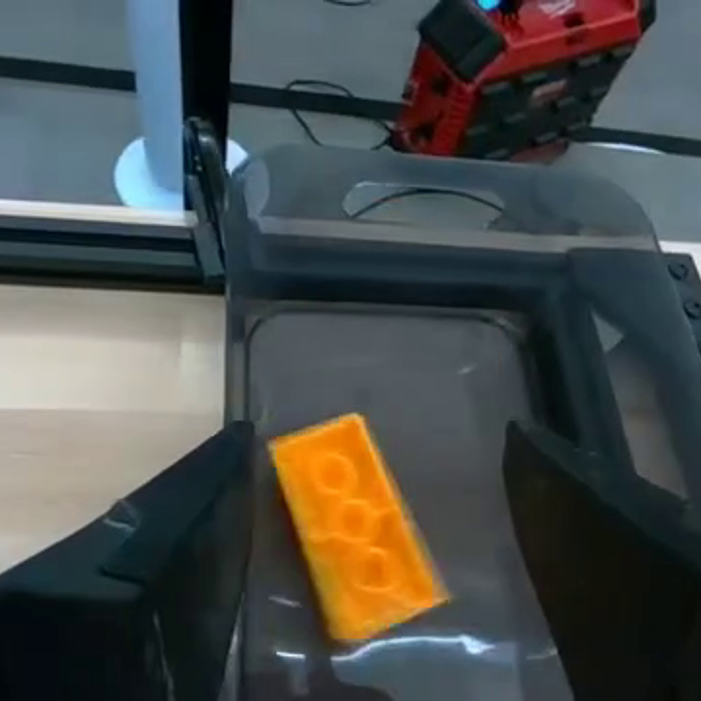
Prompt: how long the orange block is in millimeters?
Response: approximately 64 millimetres

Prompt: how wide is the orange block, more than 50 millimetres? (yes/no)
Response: no

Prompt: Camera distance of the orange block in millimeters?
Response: approximately 191 millimetres

